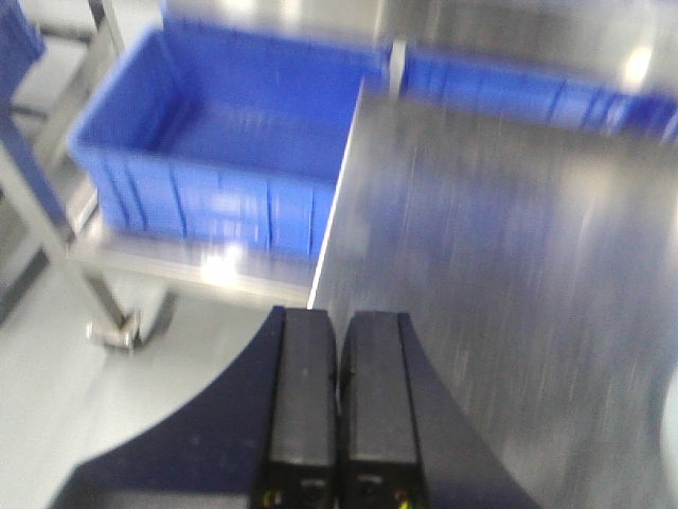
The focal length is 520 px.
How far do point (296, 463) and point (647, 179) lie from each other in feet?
1.378

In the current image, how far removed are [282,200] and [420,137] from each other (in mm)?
342

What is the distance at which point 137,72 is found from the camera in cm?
87.9

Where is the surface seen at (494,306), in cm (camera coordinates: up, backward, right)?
(-4.9, -33.6, 10.7)

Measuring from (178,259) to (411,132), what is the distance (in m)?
0.504

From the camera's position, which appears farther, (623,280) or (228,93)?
(228,93)

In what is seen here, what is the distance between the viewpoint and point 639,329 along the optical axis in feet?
1.068

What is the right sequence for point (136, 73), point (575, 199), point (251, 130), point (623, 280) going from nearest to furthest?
1. point (623, 280)
2. point (575, 199)
3. point (136, 73)
4. point (251, 130)

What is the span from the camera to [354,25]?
412 millimetres

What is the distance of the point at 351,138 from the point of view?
418mm

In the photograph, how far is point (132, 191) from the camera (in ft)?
2.524

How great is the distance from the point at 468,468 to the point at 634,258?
343 millimetres

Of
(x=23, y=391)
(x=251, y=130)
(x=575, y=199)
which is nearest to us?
(x=575, y=199)

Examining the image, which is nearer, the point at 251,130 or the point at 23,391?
the point at 251,130

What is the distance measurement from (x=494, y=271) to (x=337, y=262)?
105mm

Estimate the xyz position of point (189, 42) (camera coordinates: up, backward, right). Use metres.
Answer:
(0.332, -0.936, -0.245)

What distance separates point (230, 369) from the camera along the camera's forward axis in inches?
3.74

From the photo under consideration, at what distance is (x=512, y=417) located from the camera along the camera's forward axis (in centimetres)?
29.5

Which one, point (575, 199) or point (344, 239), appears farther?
point (575, 199)

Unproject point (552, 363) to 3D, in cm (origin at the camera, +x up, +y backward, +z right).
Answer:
(-8.0, -31.5, 13.5)

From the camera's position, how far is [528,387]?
305mm

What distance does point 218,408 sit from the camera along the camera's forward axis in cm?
8.3

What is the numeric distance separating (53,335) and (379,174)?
1.063 meters
